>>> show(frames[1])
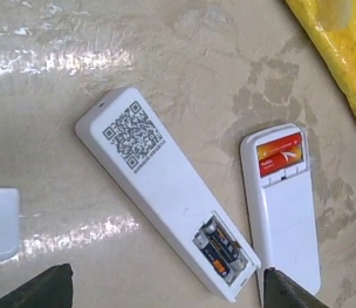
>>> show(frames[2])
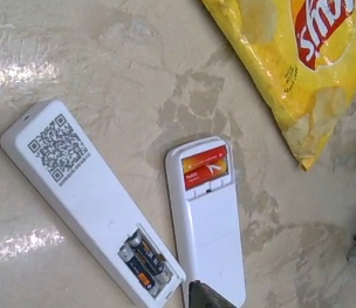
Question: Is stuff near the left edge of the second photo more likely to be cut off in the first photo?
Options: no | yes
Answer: no

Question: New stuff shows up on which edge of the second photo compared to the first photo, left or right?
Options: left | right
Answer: right

